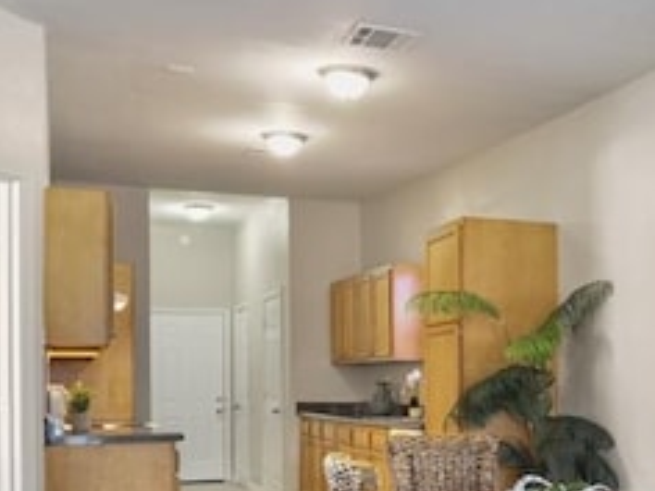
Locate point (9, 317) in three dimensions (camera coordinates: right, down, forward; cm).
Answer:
(-131, 32, 452)

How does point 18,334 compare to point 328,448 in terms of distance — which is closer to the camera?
point 18,334

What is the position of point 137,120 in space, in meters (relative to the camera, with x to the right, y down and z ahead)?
(-1.06, -0.69, 6.22)

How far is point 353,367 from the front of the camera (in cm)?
895

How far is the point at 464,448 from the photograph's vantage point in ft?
11.6

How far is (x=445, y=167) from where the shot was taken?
24.3 ft

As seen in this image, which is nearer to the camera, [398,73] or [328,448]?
[398,73]

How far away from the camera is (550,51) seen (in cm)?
467

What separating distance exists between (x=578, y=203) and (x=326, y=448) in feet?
11.3

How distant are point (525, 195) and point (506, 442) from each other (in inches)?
63.7

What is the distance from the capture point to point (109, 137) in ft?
21.8

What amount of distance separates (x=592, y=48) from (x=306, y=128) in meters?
2.18

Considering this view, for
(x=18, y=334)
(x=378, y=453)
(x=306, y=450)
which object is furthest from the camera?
(x=306, y=450)

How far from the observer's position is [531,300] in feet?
18.5

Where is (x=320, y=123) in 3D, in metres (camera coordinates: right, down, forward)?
(-0.02, -0.70, 6.21)

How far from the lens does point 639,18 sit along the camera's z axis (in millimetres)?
4190

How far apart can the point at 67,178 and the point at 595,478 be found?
4.79 meters

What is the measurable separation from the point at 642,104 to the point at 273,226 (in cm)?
524

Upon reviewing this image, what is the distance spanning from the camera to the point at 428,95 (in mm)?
5520

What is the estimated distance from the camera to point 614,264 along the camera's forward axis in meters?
5.13

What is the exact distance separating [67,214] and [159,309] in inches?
264

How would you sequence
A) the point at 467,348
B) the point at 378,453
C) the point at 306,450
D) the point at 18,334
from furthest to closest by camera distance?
1. the point at 306,450
2. the point at 378,453
3. the point at 467,348
4. the point at 18,334

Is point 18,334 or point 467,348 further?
point 467,348
